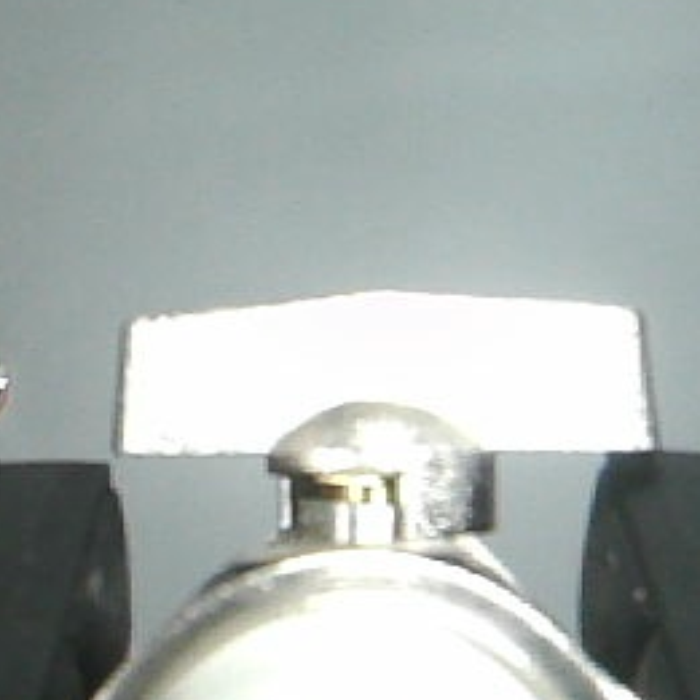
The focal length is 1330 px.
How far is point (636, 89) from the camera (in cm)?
163.4
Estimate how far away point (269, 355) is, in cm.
14.1
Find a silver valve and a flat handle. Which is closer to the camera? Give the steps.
Silver valve: pixel (366, 690), depth: about 10.0 cm
Flat handle: pixel (390, 379), depth: about 13.4 cm
Compare the depths: 10.0 < 13.4
Closer: silver valve
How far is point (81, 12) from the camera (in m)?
1.780
